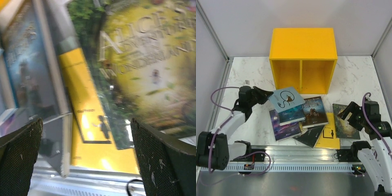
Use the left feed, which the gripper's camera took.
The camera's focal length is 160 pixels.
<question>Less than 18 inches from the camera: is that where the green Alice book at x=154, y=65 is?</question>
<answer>Yep.</answer>
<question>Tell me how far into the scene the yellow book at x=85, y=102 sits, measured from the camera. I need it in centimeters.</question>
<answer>26.1 centimeters.</answer>
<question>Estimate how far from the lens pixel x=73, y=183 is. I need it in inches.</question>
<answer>16.0 inches.</answer>
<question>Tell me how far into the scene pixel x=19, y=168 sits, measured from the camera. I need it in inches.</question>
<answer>3.8 inches.</answer>
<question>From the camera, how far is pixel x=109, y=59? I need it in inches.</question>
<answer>8.2 inches.</answer>
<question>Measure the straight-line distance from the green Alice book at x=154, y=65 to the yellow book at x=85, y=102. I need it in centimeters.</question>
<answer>11.9 centimeters.</answer>
